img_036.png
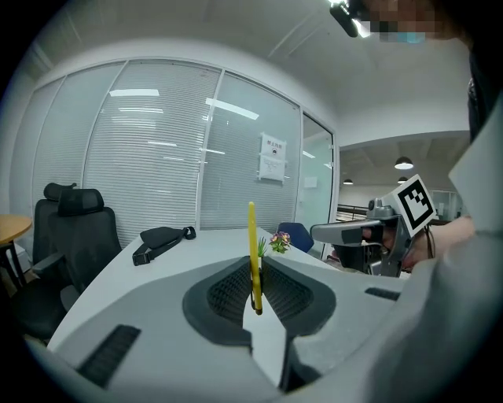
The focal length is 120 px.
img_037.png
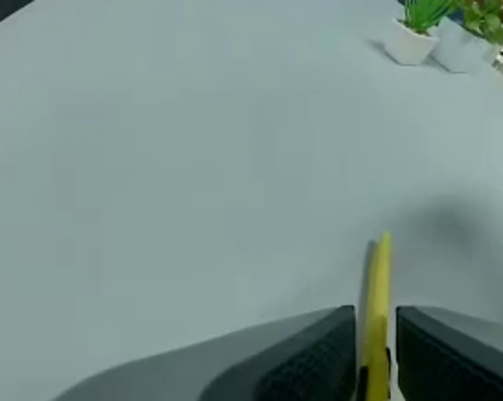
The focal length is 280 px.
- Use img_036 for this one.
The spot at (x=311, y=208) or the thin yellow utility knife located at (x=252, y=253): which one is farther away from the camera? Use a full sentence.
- Comparing the thin yellow utility knife located at (x=252, y=253) and the spot at (x=311, y=208), the more distant object is the spot at (x=311, y=208).
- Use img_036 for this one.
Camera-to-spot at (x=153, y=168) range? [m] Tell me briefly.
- The spot at (x=153, y=168) is at a depth of 0.710 m.
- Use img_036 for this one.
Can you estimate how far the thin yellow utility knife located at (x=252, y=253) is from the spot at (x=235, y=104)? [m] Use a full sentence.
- From the spot at (x=235, y=104) to the thin yellow utility knife located at (x=252, y=253) it is 1.306 m.
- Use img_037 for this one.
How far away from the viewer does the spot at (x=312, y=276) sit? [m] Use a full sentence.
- Judging by eye, the spot at (x=312, y=276) is 0.123 m from the camera.
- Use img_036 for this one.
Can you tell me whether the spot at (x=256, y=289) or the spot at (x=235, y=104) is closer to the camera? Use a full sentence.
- Out of the spot at (x=256, y=289) and the spot at (x=235, y=104), closest to the camera is the spot at (x=256, y=289).
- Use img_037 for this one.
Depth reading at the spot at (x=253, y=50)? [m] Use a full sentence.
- The picture puts the spot at (x=253, y=50) at a depth of 0.245 m.
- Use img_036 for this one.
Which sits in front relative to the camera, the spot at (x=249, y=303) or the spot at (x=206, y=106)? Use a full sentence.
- Of the spot at (x=249, y=303) and the spot at (x=206, y=106), the one in front from the camera's view is the spot at (x=249, y=303).
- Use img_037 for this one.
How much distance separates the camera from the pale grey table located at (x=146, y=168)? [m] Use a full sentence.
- The pale grey table located at (x=146, y=168) is at a depth of 0.155 m.
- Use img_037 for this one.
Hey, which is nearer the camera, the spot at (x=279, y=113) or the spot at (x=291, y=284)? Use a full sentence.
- Of the spot at (x=279, y=113) and the spot at (x=291, y=284), the camera is closer to the spot at (x=291, y=284).
